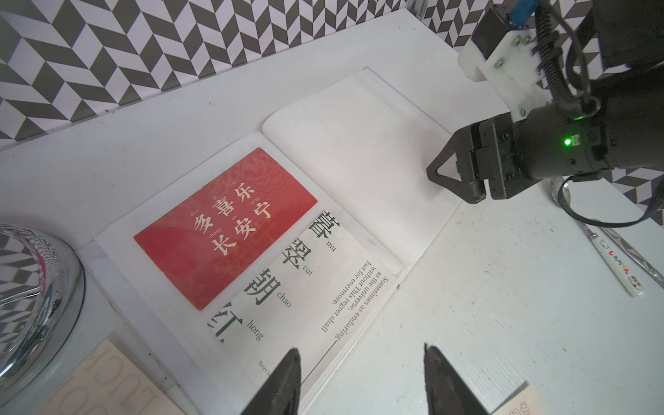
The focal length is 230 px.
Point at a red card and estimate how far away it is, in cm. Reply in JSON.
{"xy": [204, 242], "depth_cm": 23.8}
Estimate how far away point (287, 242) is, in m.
0.250
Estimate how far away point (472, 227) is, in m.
0.296
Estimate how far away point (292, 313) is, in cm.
22.3
